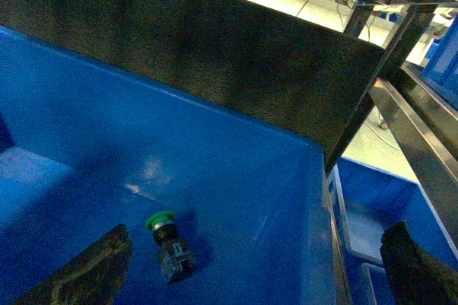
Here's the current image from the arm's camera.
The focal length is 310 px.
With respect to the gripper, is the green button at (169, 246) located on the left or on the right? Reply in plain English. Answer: Measured against the claw, the green button at (169, 246) lies left.
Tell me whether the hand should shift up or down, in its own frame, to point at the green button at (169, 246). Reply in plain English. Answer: In the gripper's own frame, the vertical direction toward the green button at (169, 246) is down.
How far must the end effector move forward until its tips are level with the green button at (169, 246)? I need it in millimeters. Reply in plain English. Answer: For the fingertips to be even with the green button at (169, 246), the arm must advance 180 mm.
